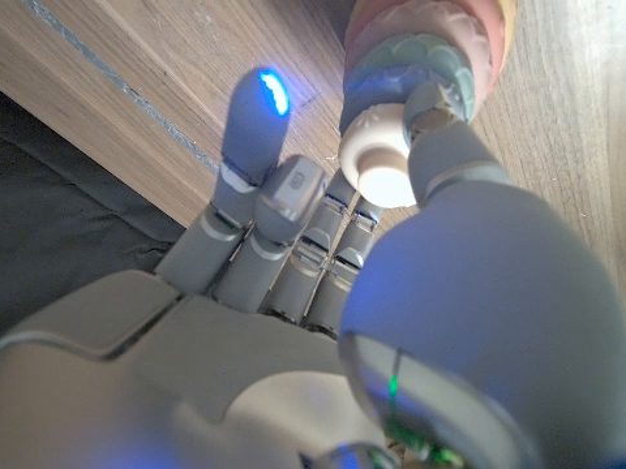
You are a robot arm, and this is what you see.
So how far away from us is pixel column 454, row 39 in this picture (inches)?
about 5.3 in
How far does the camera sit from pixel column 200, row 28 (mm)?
about 230 mm
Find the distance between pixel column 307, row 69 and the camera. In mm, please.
about 228 mm
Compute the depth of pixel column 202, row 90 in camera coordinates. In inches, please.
about 11.1 in
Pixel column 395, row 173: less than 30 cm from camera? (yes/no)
yes
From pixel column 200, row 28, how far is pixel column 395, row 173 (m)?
about 0.209 m
